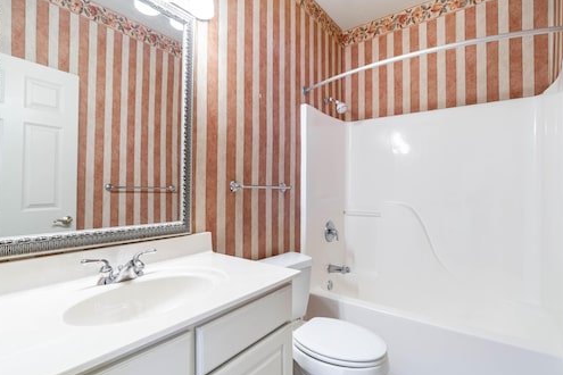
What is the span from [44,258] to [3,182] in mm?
237

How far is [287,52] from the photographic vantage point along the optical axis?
1.88m

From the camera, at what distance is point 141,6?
3.67ft

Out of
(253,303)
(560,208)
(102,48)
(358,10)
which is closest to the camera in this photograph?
(253,303)

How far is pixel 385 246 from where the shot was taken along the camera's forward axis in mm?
2169

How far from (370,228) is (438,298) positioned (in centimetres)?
65

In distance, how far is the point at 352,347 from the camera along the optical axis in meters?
1.19

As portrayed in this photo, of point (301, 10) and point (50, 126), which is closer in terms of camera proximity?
point (50, 126)

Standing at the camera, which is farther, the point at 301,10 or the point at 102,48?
the point at 301,10

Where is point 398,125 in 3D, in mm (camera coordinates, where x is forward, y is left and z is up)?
(2151, -895, 471)

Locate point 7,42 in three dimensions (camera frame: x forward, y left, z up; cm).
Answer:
(80, 76, 40)

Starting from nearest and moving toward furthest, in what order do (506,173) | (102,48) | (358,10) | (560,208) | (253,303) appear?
(253,303) < (102,48) < (560,208) < (506,173) < (358,10)

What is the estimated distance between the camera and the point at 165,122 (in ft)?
3.89

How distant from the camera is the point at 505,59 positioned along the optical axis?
1909mm

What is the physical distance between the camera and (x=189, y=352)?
26.0 inches

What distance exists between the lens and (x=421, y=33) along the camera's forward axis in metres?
2.18

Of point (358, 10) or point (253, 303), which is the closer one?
point (253, 303)

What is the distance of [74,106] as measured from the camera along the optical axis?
94cm

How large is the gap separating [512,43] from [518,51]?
0.07 metres

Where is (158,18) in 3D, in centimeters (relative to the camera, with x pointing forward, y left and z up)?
(117, 50, 69)

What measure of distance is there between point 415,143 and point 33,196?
7.07ft

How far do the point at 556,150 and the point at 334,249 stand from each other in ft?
4.78

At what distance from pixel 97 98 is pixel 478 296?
234 cm
